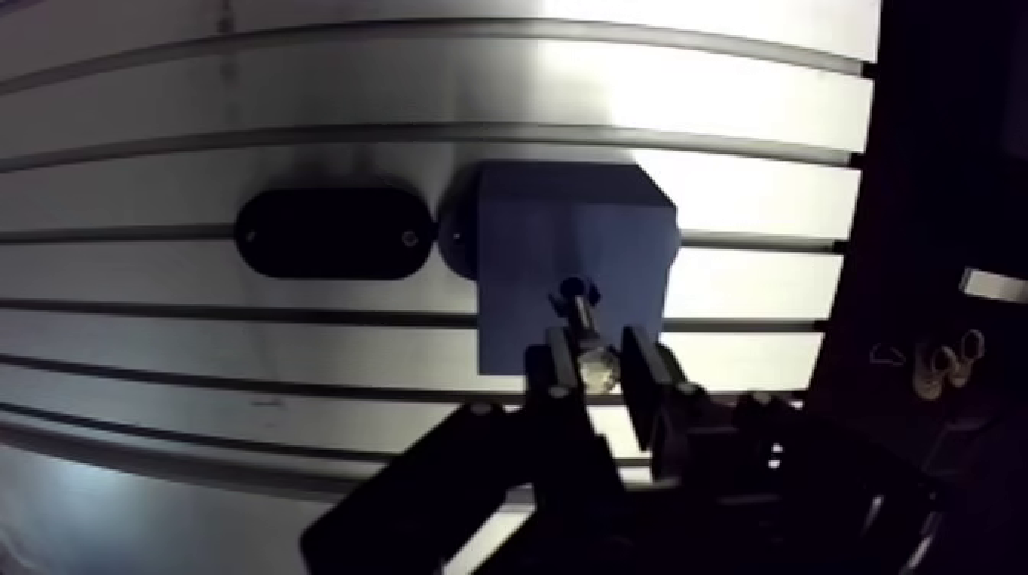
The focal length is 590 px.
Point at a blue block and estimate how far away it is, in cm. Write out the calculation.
Position in the image: (575, 217)
Opposite edges: (478, 268), (669, 268)
Size in the image = 669 - 478 = 191 px
Actual size: about 7.3 cm
Depth = focal length * actual size / size in the image = 590 * 7.3 / 191 = 22.5 cm
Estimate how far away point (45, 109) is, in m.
0.258
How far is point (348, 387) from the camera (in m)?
0.339
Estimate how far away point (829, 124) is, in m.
0.257
